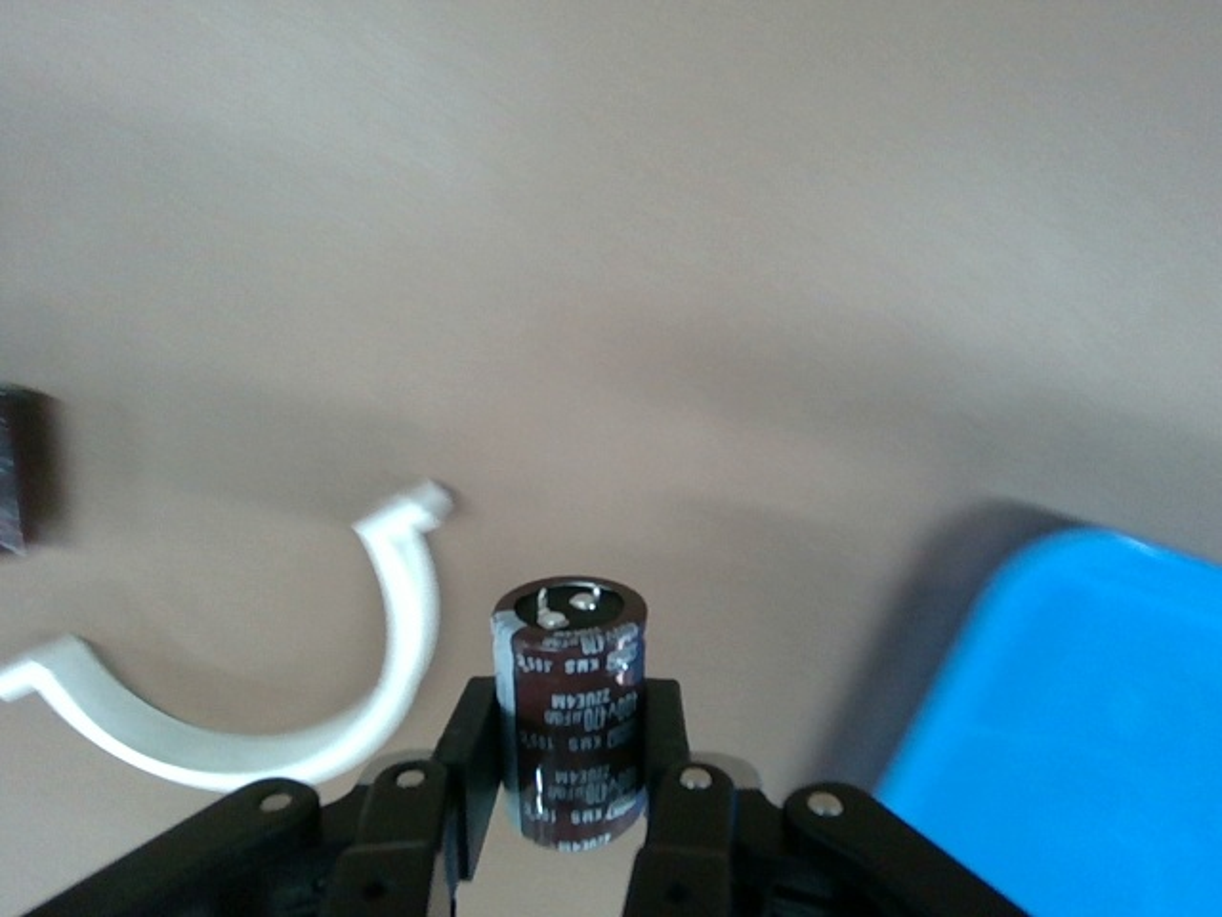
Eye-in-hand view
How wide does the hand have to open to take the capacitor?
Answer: About 1.1 inches.
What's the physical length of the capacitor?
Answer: Best guess, 2.1 inches.
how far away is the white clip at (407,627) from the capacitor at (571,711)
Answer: 6.6 inches
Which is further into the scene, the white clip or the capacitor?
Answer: The white clip, it's more distant.
